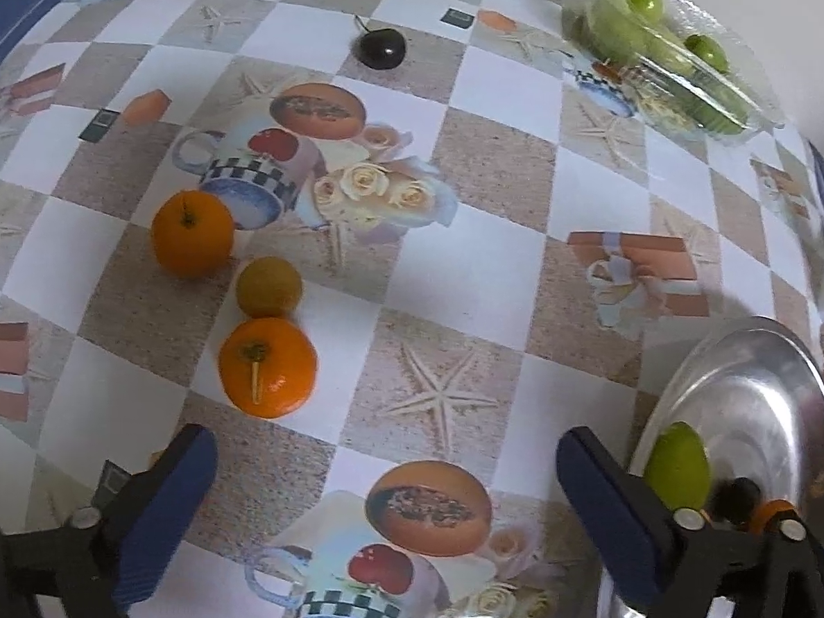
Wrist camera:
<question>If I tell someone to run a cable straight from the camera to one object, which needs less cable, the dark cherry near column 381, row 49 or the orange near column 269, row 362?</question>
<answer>The orange</answer>
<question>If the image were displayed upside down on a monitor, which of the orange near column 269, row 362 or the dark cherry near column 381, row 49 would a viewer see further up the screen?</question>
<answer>The orange</answer>
